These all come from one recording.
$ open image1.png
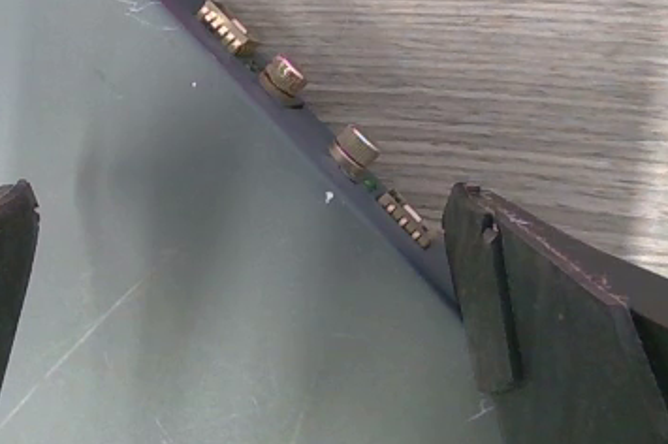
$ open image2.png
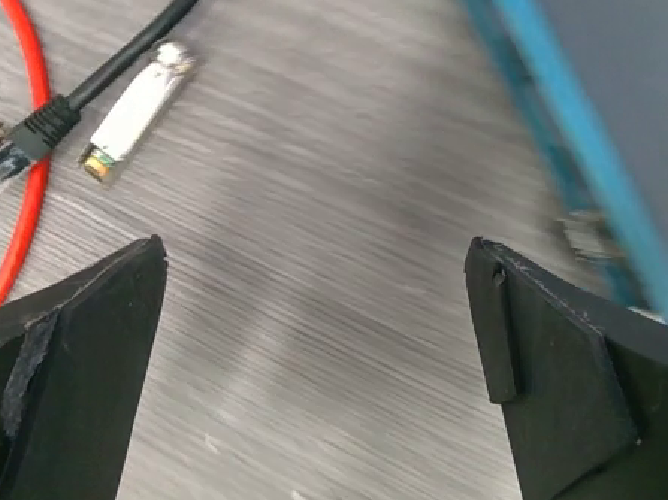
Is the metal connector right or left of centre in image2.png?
Left
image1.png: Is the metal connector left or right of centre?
Left
